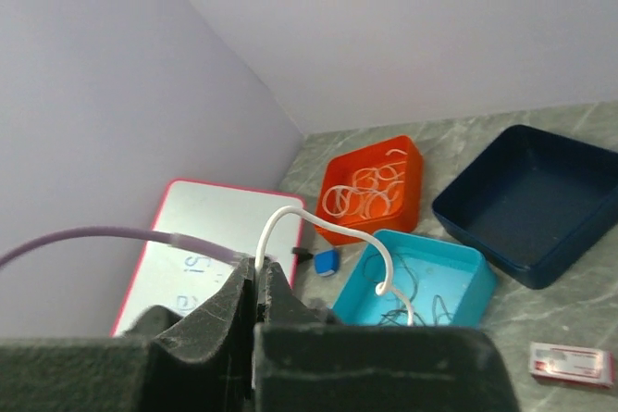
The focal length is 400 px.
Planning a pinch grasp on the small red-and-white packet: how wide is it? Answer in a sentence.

My estimate is 3.8 centimetres.

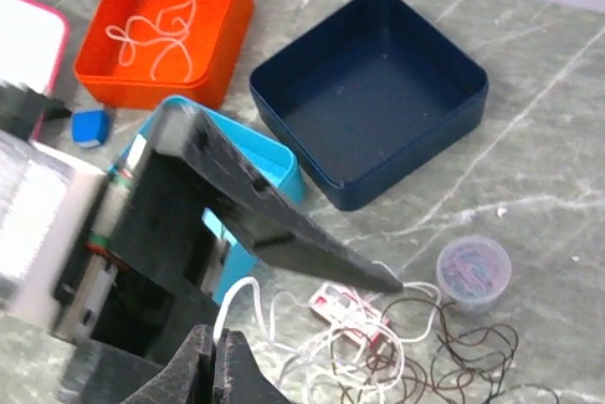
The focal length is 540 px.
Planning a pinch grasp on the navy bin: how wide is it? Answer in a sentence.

My estimate is 19.3 centimetres.

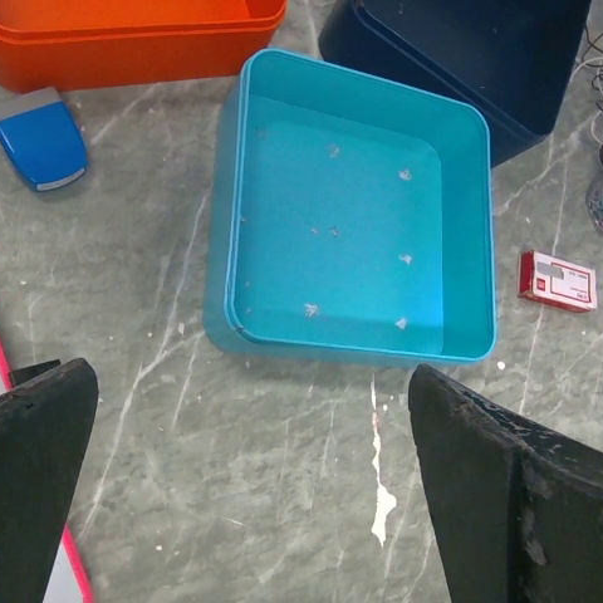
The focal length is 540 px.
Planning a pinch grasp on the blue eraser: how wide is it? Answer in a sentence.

My estimate is 4.3 centimetres.

